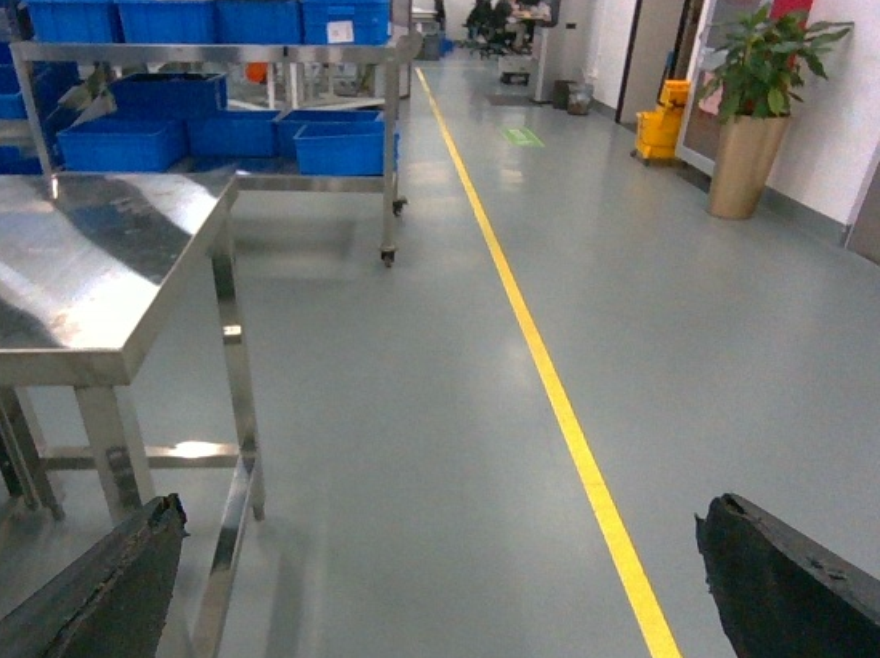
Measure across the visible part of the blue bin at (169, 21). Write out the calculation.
Actual size ≈ 34.5 cm
Opposite edges: (122, 21), (213, 21)
Apparent size = 213 - 122 = 91 px
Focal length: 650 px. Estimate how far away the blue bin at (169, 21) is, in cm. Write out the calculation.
Distance = focal length · actual size / apparent size = 650 · 34.5 / 91 = 246.4 cm
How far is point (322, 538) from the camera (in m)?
1.449
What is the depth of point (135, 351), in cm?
60.5
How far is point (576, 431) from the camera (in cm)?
181.9
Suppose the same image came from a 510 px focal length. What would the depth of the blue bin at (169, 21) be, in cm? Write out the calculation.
Distance = focal length · actual size / apparent size = 510 · 34.5 / 91 = 193.4 cm
